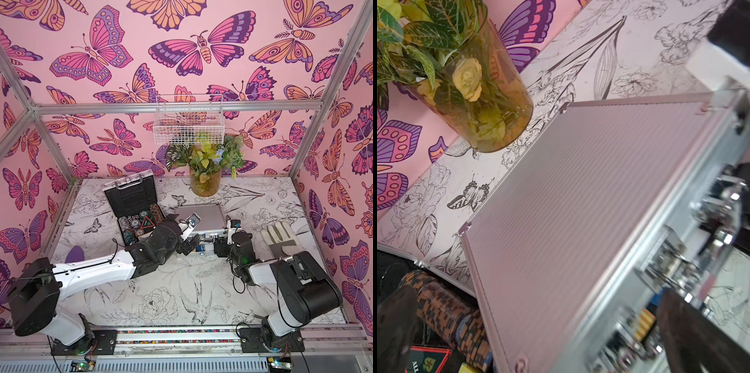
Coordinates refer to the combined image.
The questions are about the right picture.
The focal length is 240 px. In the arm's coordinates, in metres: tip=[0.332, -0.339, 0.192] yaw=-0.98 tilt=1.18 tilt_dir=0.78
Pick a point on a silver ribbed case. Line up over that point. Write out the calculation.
Silver ribbed case: pixel (576, 195)
Going straight down, the gripper lands at: (576, 318)
Error right in the picture ≈ 0.004 m
Error up in the picture ≈ 0.081 m
Picture right, in the arm's axes = (cos(yaw), sin(yaw)) = (cos(-0.98), sin(-0.98)) = (0.557, -0.830)
Picture up, in the arm's axes = (-sin(yaw), cos(yaw)) = (0.830, 0.557)
Move = error right × picture right + error up × picture up = 0.004 × (0.557, -0.830) + 0.081 × (0.830, 0.557) = (0.069, 0.042) m
Goal = tip + move = (0.332, -0.339) + (0.069, 0.042) = (0.401, -0.297) m
Distance to move = √(0.069² + 0.042²) = 0.081 m
Already lined up (within 0.02 m)? 0.081 ≥ 0.02, so no
